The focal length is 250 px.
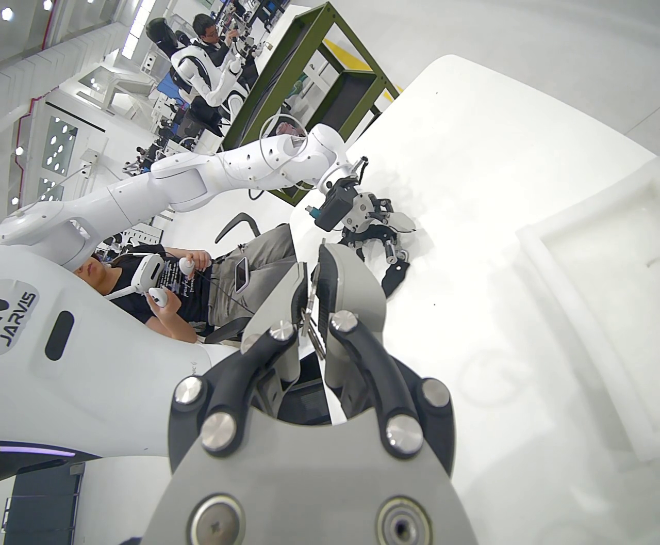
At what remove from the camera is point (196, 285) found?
3.278 feet

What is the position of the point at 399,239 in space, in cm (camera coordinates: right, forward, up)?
(15.6, 47.4, 4.6)

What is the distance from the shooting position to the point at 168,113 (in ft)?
14.231

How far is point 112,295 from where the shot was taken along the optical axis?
2.522 ft

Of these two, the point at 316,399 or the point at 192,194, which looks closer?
the point at 192,194

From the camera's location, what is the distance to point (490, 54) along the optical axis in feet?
3.550

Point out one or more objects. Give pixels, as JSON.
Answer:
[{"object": "key", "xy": [315, 341]}]

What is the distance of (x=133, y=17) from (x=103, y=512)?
296.89 inches

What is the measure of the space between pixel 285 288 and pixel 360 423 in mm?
63

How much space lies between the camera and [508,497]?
24.6cm

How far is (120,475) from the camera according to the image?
2.564 meters

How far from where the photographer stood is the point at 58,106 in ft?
13.119

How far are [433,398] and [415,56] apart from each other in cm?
203.8

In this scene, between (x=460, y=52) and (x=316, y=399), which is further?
(x=460, y=52)

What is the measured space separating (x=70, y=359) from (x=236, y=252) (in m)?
0.824

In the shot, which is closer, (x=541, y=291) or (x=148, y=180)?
(x=541, y=291)

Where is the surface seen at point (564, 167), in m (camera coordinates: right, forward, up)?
(0.342, 0.309, 0.133)

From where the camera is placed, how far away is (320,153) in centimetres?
46.5
